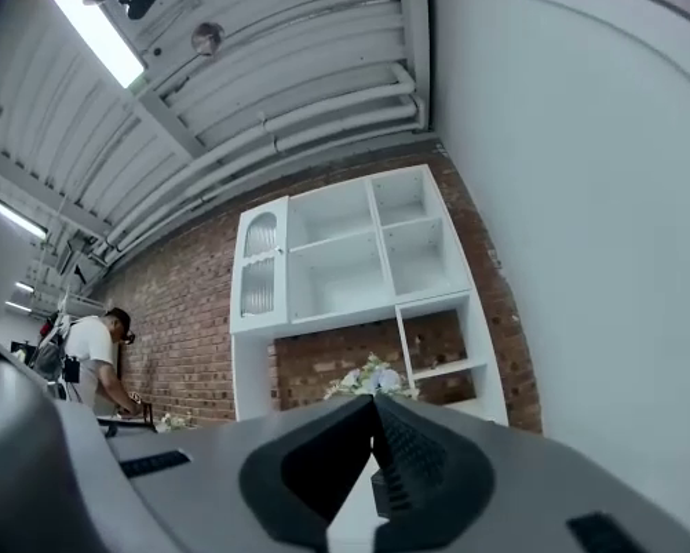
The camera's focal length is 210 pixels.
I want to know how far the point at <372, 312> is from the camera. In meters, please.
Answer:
0.754
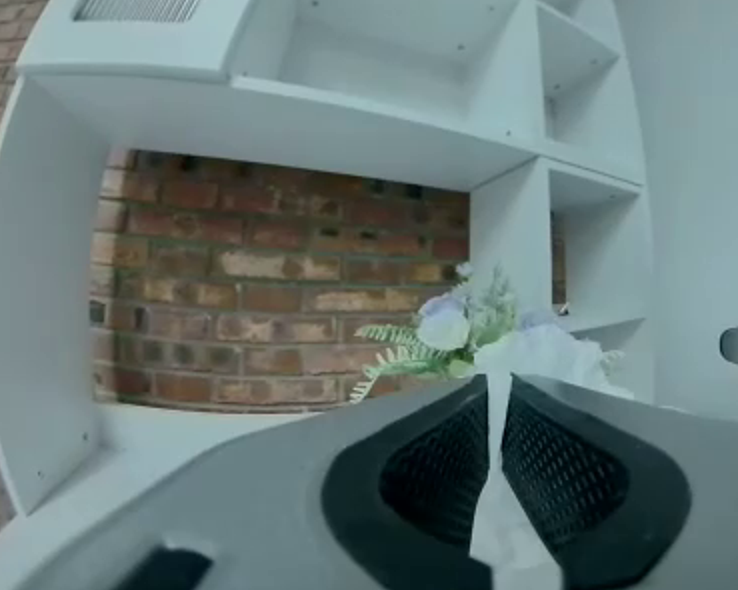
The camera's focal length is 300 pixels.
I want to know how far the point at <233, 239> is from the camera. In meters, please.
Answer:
0.568
